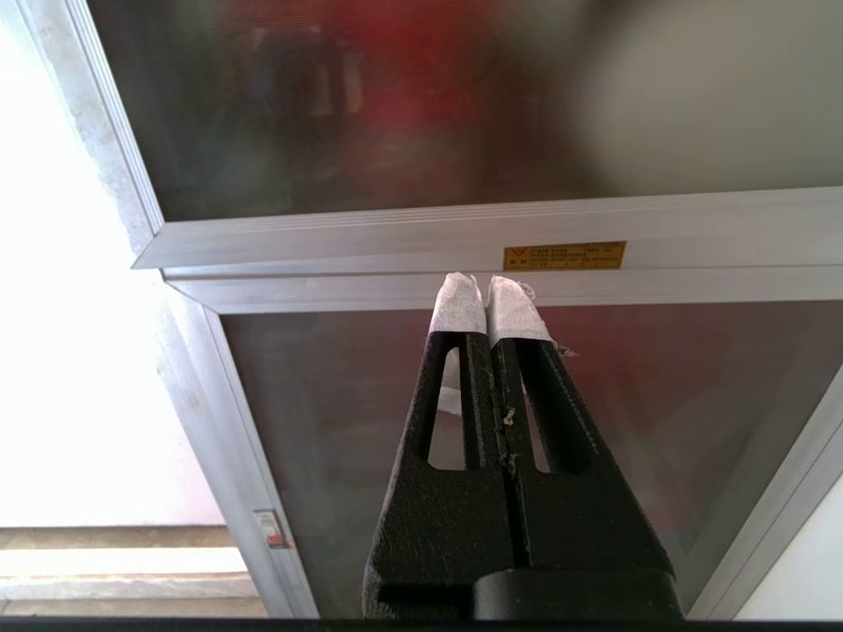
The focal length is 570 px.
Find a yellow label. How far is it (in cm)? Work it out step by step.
Pixel: (564, 255)
Edges: (503, 258), (623, 255)
Size in the image = √((623 − 503)² + (258 − 255)²) = 120 px
Actual size ≈ 9.0 cm
Distance = focal length × actual size ÷ size in the image = 570 × 9.0 ÷ 120 = 42.8 cm
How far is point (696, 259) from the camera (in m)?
0.428
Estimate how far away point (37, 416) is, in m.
0.864
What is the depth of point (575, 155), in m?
0.379
